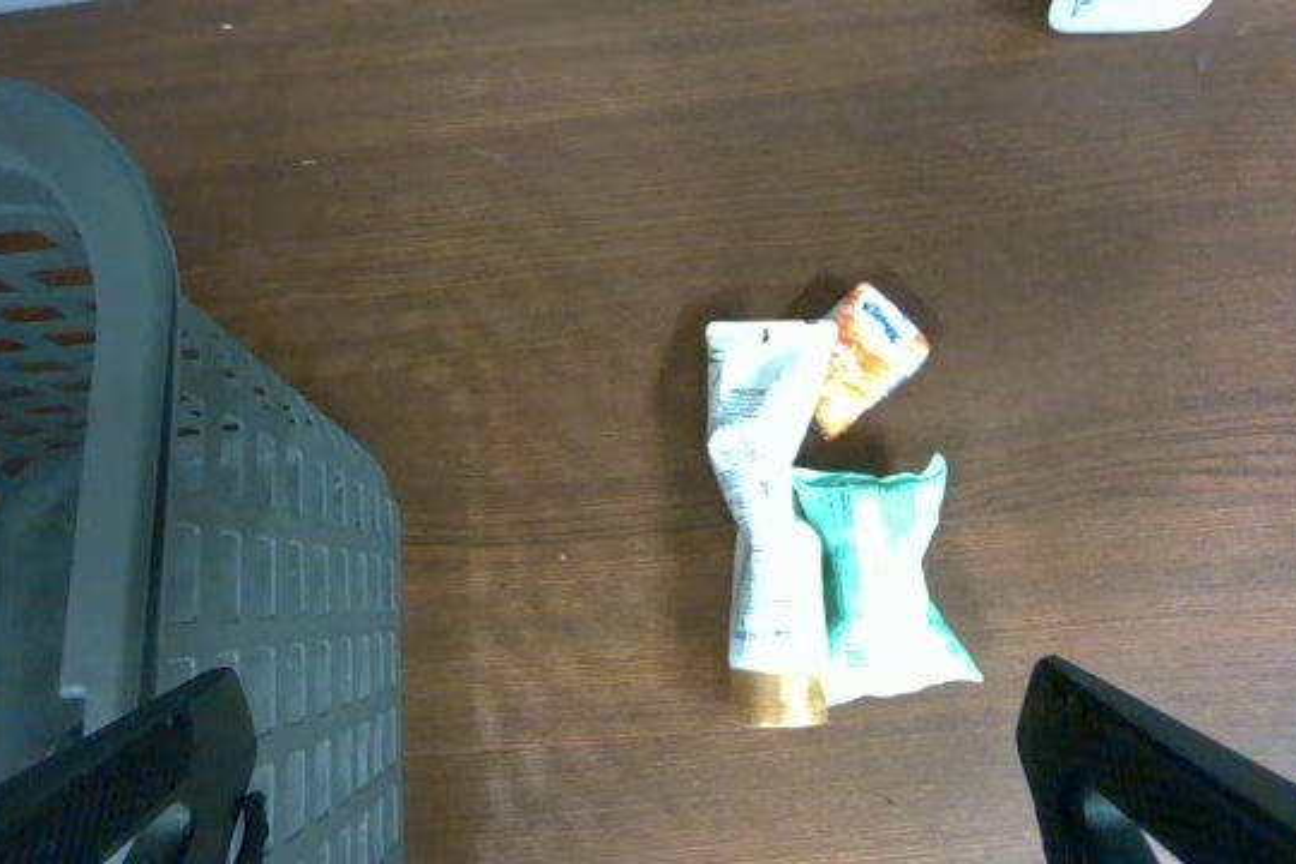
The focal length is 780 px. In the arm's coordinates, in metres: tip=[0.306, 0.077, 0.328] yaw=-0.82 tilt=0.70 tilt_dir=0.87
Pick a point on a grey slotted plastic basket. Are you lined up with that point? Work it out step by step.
Grey slotted plastic basket: pixel (135, 517)
Where the gripper would land, going straight down: (700, 641)
Gap right in the picture ~ -0.113 m
Gap up in the picture ~ 0.031 m
Picture right, in the arm's axes = (cos(yaw), sin(yaw)) = (cos(-0.82), sin(-0.82)) = (0.682, -0.731)
Picture up, in the arm's axes = (-sin(yaw), cos(yaw)) = (0.731, 0.682)
Move = gap right * picture right + gap up * picture up = -0.113 * (0.682, -0.731) + 0.031 * (0.731, 0.682) = (-0.054, 0.104) m
Goal = tip + move = (0.306, 0.077) + (-0.054, 0.104) = (0.252, 0.181) m
Distance to move = sqrt((-0.054)**2 + 0.104**2) = 0.117 m
Lined up (within 0.02 m)? 0.117 >= 0.02, so no
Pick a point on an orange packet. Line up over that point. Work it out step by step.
Orange packet: pixel (882, 351)
Where the gripper would land, going straight down: (700, 641)
Gap right in the picture ~ 0.100 m
Gap up in the picture ~ 0.153 m
Picture right, in the arm's axes = (cos(yaw), sin(yaw)) = (cos(-0.82), sin(-0.82)) = (0.682, -0.731)
Picture up, in the arm's axes = (-sin(yaw), cos(yaw)) = (0.731, 0.682)
Move = gap right * picture right + gap up * picture up = 0.100 * (0.682, -0.731) + 0.153 * (0.731, 0.682) = (0.180, 0.031) m
Goal = tip + move = (0.306, 0.077) + (0.180, 0.031) = (0.486, 0.108) m
Distance to move = sqrt(0.180**2 + 0.031**2) = 0.183 m
Lined up to begin with (within 0.02 m)? 0.183 >= 0.02, so no
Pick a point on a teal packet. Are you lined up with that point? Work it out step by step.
Teal packet: pixel (896, 649)
Where the gripper would land, going straight down: (700, 641)
Gap right in the picture ~ 0.096 m
Gap up in the picture ~ -0.002 m
Picture right, in the arm's axes = (cos(yaw), sin(yaw)) = (cos(-0.82), sin(-0.82)) = (0.682, -0.731)
Picture up, in the arm's axes = (-sin(yaw), cos(yaw)) = (0.731, 0.682)
Move = gap right * picture right + gap up * picture up = 0.096 * (0.682, -0.731) + (-0.002) * (0.731, 0.682) = (0.064, -0.072) m
Goal = tip + move = (0.306, 0.077) + (0.064, -0.072) = (0.370, 0.005) m
Distance to move = sqrt(0.064**2 + (-0.072)**2) = 0.096 m
Lined up (within 0.02 m)? 0.096 >= 0.02, so no
